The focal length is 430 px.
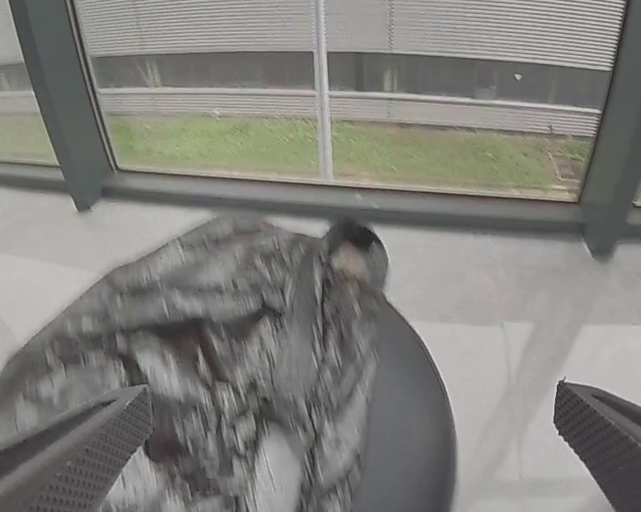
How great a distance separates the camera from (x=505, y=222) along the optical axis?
1051 mm

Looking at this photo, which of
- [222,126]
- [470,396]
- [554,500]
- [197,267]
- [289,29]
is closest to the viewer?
[197,267]

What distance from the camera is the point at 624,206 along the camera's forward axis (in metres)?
0.867

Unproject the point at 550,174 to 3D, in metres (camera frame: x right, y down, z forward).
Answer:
(0.604, -0.199, 1.010)

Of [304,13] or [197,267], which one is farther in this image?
[304,13]

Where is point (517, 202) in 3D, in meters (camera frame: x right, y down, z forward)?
(0.530, -0.132, 1.070)

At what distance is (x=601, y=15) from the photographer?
0.713m

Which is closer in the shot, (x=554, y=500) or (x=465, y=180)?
(x=554, y=500)

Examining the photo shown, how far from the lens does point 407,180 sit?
3.655 feet

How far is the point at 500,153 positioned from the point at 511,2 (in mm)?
382

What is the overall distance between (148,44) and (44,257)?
25.39 inches

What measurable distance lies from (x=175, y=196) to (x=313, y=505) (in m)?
1.126

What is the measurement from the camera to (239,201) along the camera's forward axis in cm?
117.3

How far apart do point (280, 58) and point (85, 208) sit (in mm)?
768

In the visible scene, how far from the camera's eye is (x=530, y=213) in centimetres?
104.2

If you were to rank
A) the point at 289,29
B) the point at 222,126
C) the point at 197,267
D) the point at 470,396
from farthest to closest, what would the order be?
1. the point at 222,126
2. the point at 289,29
3. the point at 470,396
4. the point at 197,267

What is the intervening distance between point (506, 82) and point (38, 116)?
1.416m

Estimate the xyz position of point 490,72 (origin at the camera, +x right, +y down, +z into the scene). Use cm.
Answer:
(39.1, -41.3, 86.7)

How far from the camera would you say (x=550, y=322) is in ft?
2.756

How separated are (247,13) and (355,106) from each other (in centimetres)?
35.0

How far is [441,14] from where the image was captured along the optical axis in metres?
0.803

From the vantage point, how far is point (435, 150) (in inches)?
40.73

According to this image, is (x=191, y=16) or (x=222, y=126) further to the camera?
(x=222, y=126)
